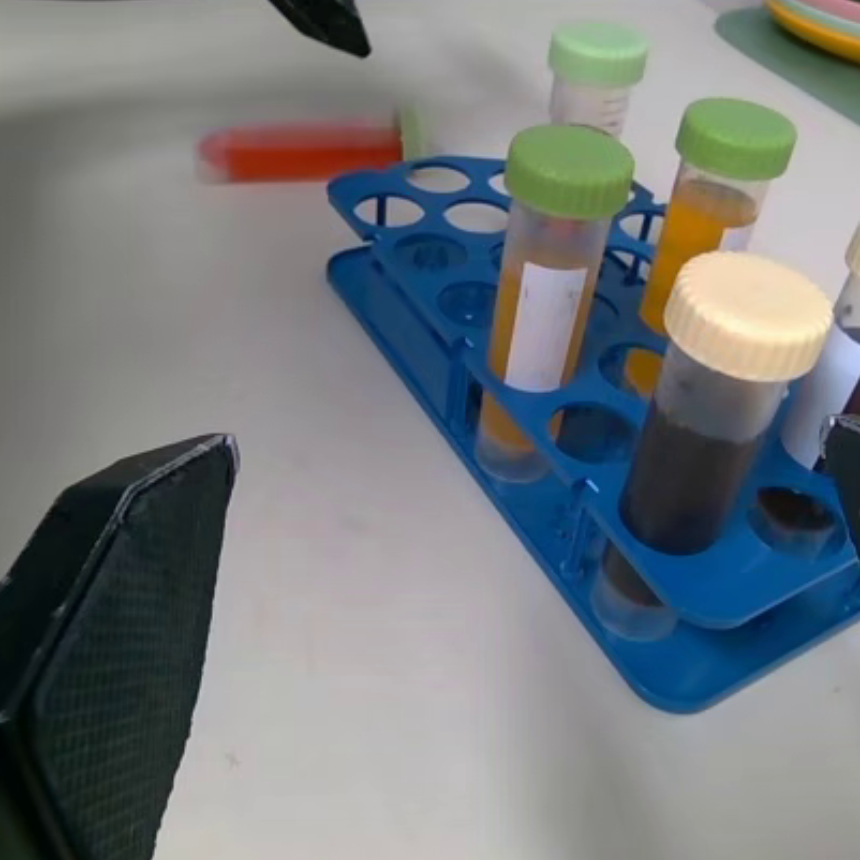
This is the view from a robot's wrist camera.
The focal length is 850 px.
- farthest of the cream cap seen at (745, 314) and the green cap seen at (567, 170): The green cap
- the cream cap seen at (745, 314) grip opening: 0.033 m
